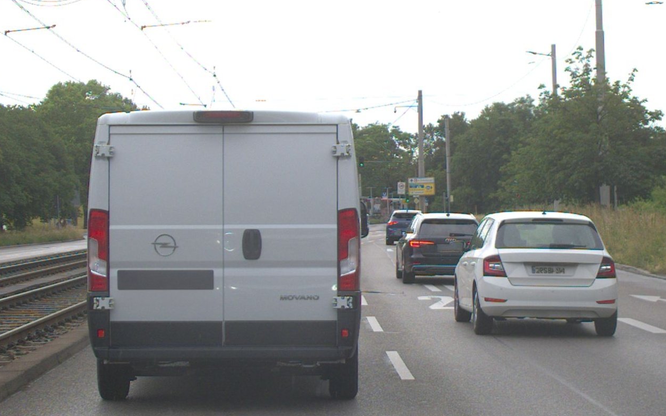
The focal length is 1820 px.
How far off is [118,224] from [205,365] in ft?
3.77

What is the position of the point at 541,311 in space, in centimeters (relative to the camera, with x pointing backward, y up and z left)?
(-2007, -113, -231)

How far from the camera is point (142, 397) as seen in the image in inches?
494

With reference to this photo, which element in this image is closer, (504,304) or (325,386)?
(325,386)

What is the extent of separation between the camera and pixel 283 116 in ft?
41.5

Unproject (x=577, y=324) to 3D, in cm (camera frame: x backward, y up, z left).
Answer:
(-2012, -128, -271)

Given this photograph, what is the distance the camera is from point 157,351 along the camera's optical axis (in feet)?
41.2

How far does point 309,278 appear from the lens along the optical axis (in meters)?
12.6

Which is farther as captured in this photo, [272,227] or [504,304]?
[504,304]

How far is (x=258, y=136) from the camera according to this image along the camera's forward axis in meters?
12.6

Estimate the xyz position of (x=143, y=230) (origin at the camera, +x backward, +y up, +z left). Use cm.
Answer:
(-1257, -16, 131)

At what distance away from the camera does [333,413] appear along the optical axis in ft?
43.3

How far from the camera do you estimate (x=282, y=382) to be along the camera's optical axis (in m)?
13.4

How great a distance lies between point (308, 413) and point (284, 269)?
1.22m

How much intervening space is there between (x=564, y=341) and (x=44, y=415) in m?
8.45

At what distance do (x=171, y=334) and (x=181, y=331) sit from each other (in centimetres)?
14

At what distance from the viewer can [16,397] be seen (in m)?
13.9

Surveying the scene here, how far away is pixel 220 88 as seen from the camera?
12.6m

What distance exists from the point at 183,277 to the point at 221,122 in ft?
3.61

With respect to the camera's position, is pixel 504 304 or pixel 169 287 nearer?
pixel 169 287

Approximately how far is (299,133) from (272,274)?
100cm
